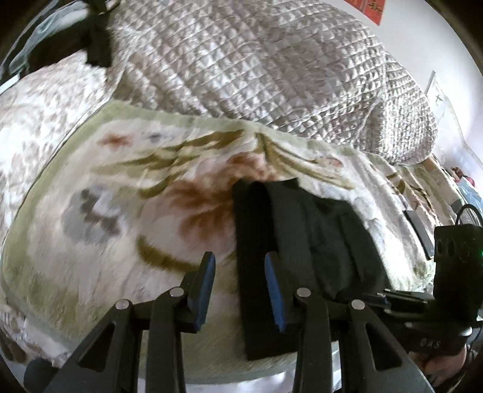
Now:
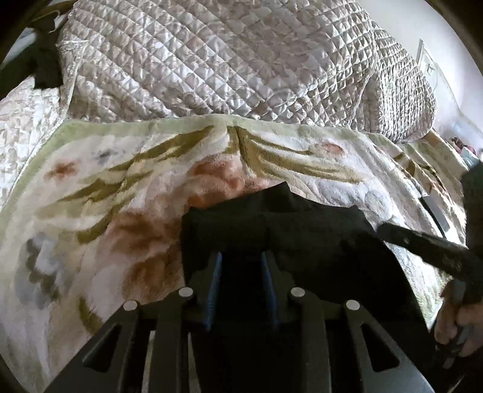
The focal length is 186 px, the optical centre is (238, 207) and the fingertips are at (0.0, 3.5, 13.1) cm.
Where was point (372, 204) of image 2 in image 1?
[359, 206]
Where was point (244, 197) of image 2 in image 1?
[270, 182]
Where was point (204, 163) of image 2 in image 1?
[239, 156]
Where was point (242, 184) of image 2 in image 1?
[266, 175]
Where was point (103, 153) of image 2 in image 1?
[154, 134]
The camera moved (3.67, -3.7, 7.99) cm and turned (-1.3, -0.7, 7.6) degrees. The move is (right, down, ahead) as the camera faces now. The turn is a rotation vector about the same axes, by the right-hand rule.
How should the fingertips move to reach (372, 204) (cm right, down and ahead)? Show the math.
Same point in image 1: (359, 206)
Lens distortion: too large to triangulate
Estimated depth ≈ 23.4 cm
Right of the camera ≈ 20.9 cm
Down from the camera ≈ -0.5 cm
Offset = (right, down, depth) − fingertips = (20.9, -0.5, 23.4) − (0.0, 3.5, 13.1) = (20.9, -4.0, 10.3) cm
Between the fingers? no
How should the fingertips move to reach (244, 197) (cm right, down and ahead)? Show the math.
Same point in image 1: (270, 182)
Lens distortion: small
Without the rotation = (270, 182) rotated by (1.3, 0.7, -7.6) degrees = (269, 173)
Shift in x = 269 − 244 = 25 px
Pixels from centre = 269 − 238 = 31 px
Depth = (focal length × move right − pixels from centre × move ahead) / shift = (186 × 3.67 − 31 × 7.99) / 25 = (682.62 − 247.69) / 25 = 434.93 / 25 = 17.4 cm
Right of the camera = (x − centre x) × depth / focal length = (244 − 238) × 17.4 / 186 = 0.6 cm
Down from the camera = (y − centre y) × depth / focal length = (197 − 207) × 17.4 / 186 = -0.9 cm
Offset = (right, down, depth) − fingertips = (0.6, -0.9, 17.4) − (0.0, 3.5, 13.1) = (0.6, -4.4, 4.3) cm
Between the fingers? no
